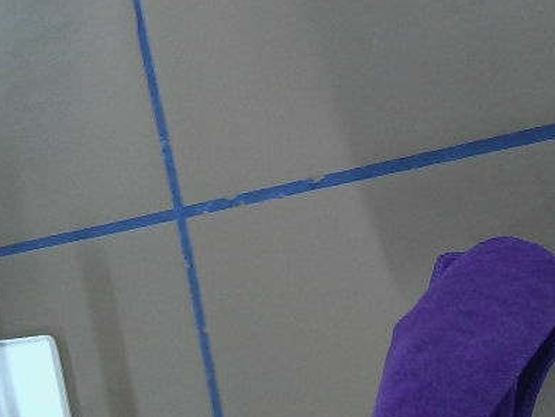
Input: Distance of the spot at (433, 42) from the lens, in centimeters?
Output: 46.6 cm
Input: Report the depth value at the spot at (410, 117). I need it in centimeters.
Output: 47.5 cm
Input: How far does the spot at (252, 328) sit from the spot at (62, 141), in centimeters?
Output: 26.3 cm
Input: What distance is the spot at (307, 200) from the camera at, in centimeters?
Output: 51.7 cm
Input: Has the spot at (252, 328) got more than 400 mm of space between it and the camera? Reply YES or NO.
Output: YES
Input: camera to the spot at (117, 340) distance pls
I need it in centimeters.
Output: 62.4 cm
